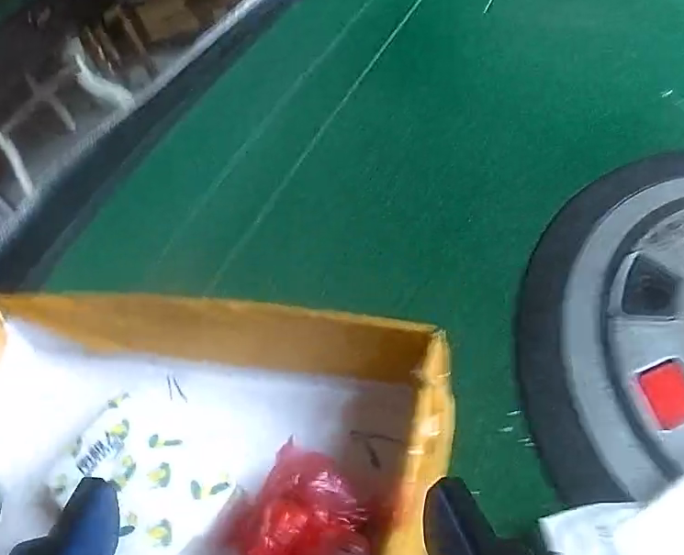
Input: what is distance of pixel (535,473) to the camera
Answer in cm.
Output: 16.9
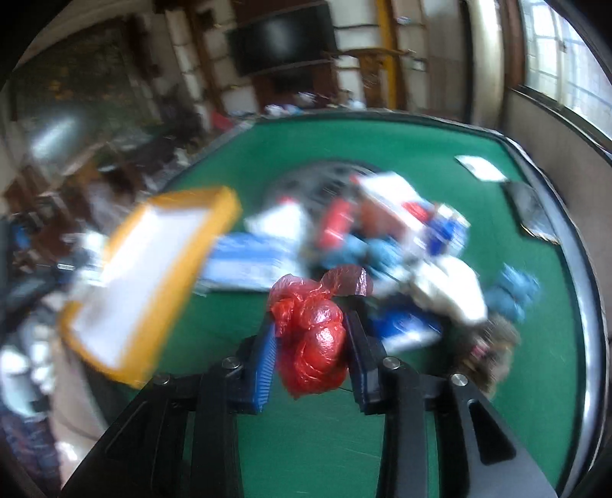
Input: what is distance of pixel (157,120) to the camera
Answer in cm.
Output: 245.1
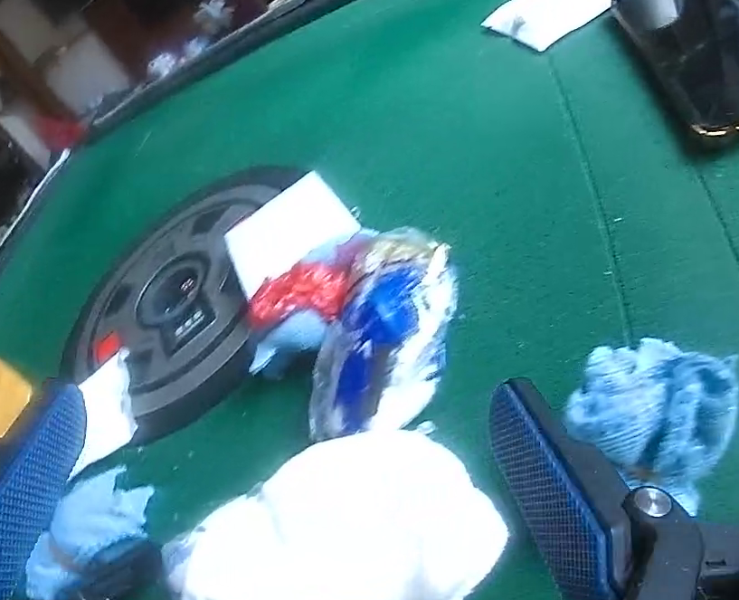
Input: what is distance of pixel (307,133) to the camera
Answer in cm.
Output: 40.6
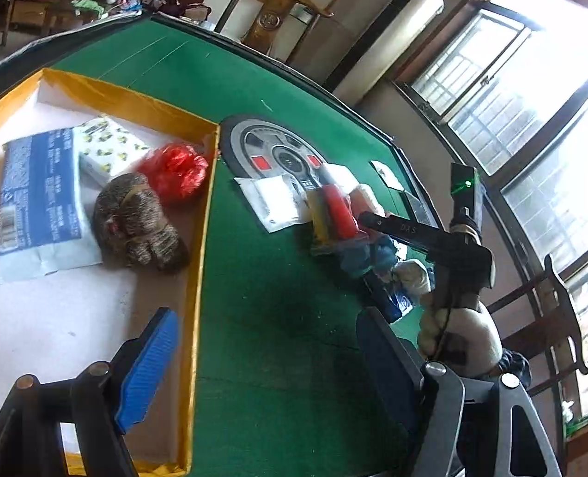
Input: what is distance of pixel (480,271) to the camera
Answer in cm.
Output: 21.3
